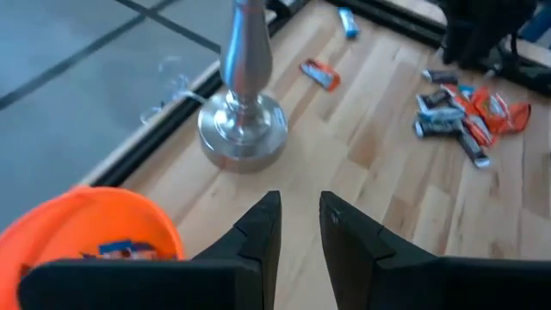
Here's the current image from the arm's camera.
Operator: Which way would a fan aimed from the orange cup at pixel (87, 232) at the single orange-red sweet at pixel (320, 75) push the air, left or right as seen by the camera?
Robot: right
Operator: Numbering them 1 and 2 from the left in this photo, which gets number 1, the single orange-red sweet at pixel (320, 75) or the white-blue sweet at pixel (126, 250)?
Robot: the white-blue sweet
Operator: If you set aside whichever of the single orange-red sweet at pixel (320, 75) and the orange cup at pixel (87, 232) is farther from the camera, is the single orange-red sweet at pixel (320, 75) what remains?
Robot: no
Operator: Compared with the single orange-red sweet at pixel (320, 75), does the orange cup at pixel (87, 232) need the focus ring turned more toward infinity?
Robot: no
